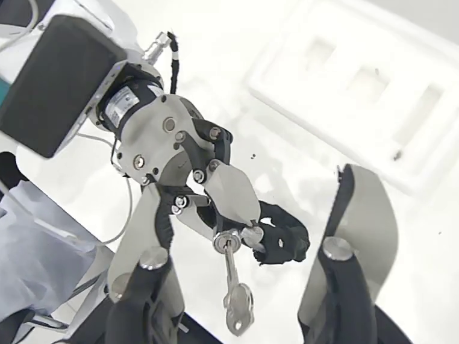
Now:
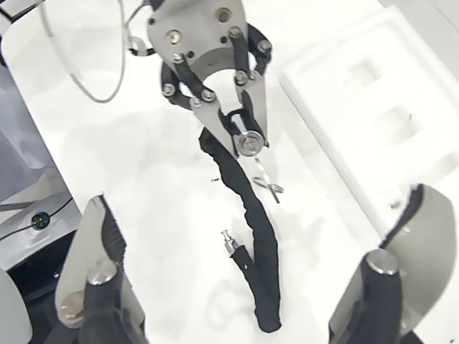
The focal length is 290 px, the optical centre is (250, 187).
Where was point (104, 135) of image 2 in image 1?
[129, 202]
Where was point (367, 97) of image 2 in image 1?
[330, 72]
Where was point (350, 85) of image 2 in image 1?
[312, 68]
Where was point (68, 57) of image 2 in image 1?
[73, 152]
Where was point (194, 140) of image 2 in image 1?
hidden
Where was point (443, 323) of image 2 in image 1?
out of view
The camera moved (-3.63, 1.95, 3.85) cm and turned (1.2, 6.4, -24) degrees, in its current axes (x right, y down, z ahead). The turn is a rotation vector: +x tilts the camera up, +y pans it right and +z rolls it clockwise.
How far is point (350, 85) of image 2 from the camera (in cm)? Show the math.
Same point in image 1: (312, 68)
Lens distortion: small
Corrected for the turn = (312, 68) rotated by (-1.2, -6.4, 24) degrees = (319, 105)
Disparity in x = 319 - 350 = -31 px
Pixels from centre = 319 - 250 = 69 px
Depth = (focal length * move right - pixels from centre * move ahead) / disparity = (290 * (-3.63) - 69 * 3.85) / (-31) = (-1052.7 - 265.65) / (-31) = -1318.35 / (-31) = 42.5 cm
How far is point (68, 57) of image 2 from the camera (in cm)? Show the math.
Same point in image 1: (73, 152)
Lens distortion: too large to triangulate
Depth by eye ≈ 49.7 cm
